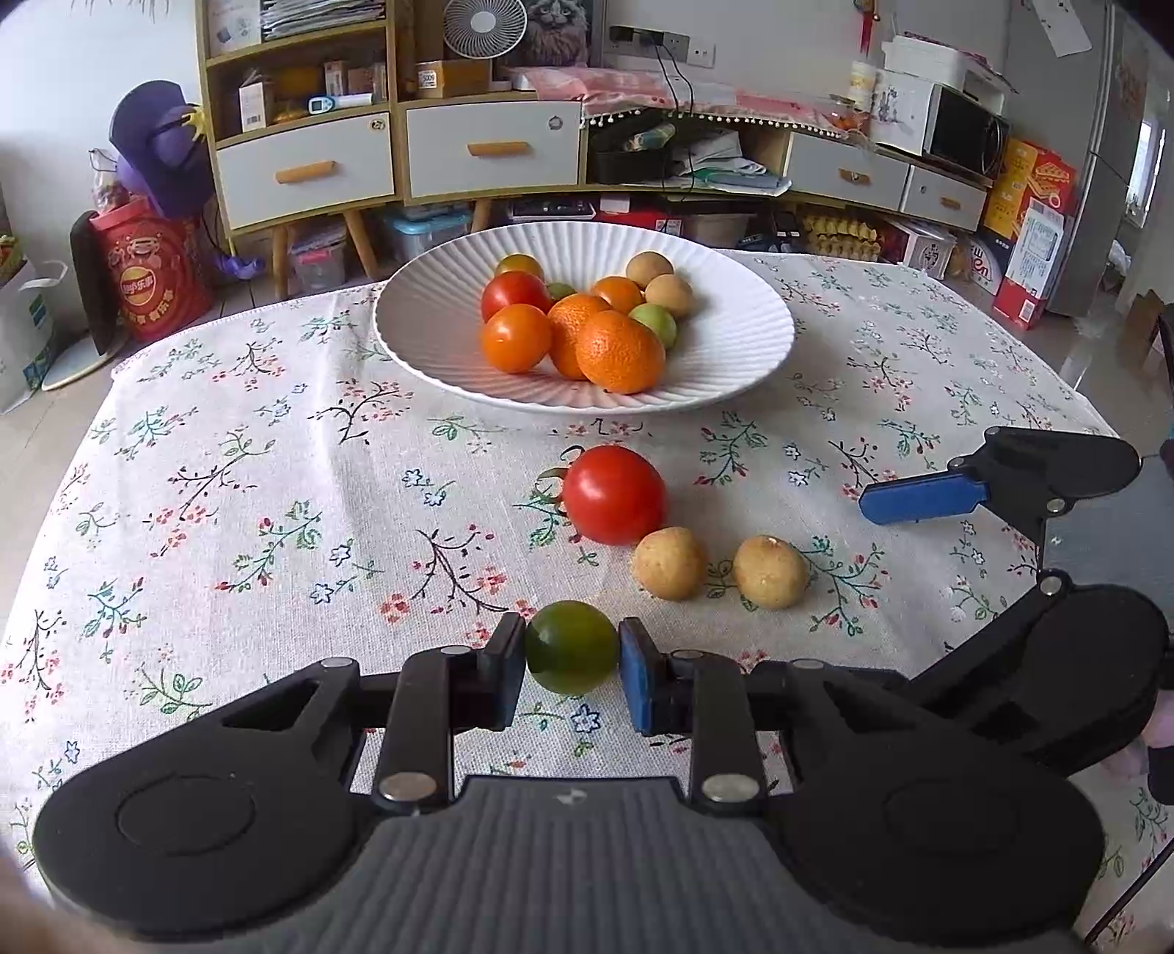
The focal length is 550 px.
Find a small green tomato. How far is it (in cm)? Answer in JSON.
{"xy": [571, 657], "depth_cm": 14.1}
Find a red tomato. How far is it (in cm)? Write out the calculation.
Location: (614, 494)
Endpoints: (571, 523), (655, 469)
Size in the image = sqrt((655 - 571)**2 + (523 - 469)**2) = 100 px
Physical size ~ 3.4 cm
Depth = focal length * physical size / size in the image = 550 * 3.4 / 100 = 18.7 cm
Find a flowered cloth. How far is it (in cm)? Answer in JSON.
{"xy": [257, 478], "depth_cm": 21.5}
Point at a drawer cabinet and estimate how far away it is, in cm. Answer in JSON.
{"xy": [396, 153], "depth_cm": 86.6}
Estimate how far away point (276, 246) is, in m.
0.934
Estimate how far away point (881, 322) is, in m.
0.357
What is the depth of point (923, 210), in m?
1.241
